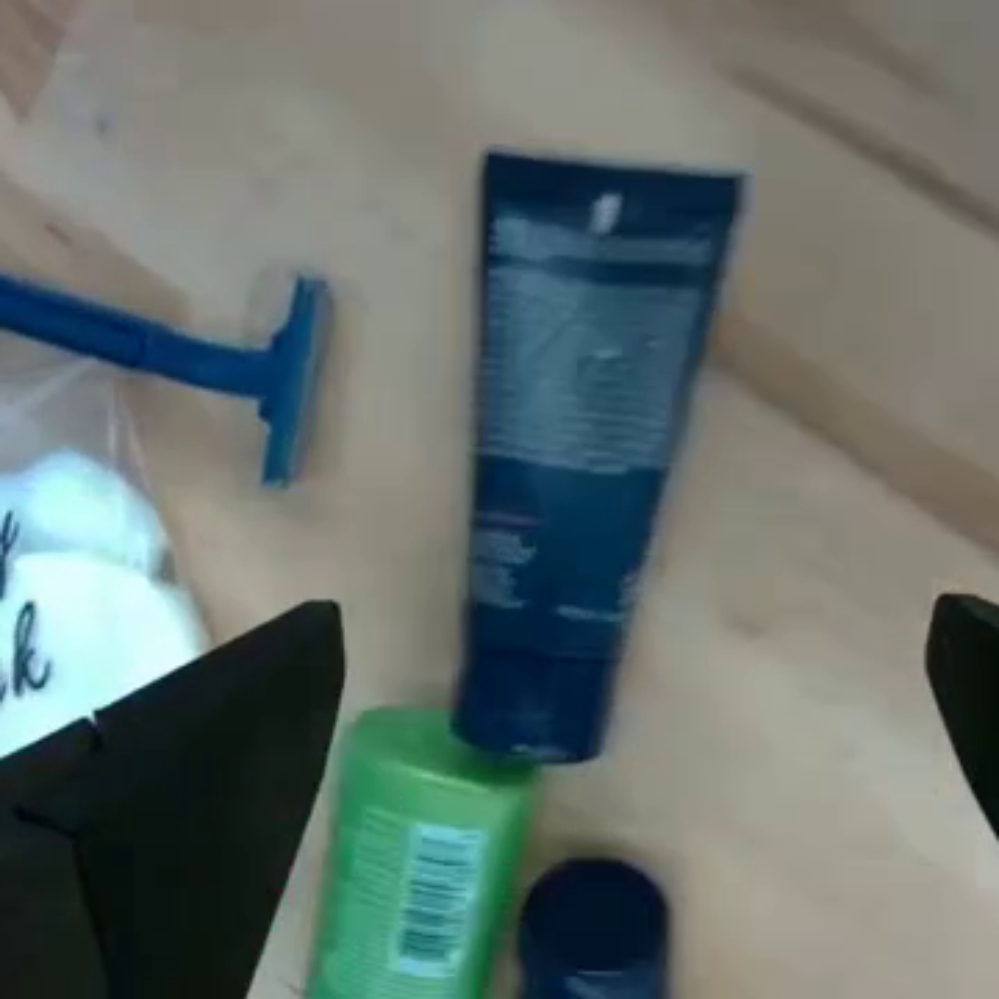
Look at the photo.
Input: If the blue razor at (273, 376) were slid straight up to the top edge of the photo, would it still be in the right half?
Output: no
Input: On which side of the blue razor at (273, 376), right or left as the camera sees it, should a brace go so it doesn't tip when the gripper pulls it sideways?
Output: right
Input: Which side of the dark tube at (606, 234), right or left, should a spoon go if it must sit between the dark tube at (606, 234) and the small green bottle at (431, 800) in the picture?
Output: left
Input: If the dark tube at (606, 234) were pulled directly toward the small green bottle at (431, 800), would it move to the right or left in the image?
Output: left
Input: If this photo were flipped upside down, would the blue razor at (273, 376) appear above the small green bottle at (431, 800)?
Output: no
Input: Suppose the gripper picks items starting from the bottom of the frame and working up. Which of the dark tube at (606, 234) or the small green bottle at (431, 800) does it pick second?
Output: the dark tube
